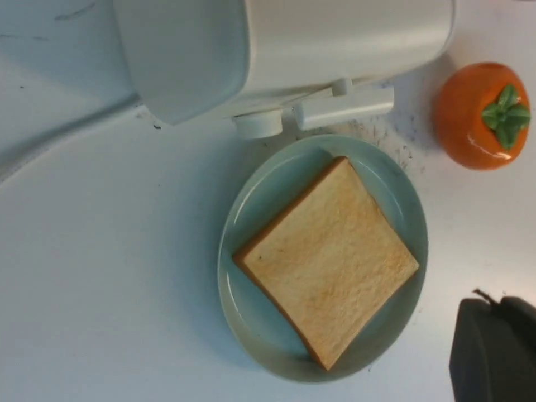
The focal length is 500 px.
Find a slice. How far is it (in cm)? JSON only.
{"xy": [328, 260], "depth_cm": 37.0}
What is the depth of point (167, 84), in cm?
25.1
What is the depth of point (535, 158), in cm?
53.4
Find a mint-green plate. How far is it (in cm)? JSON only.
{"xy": [263, 331], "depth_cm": 37.8}
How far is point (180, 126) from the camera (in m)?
0.34
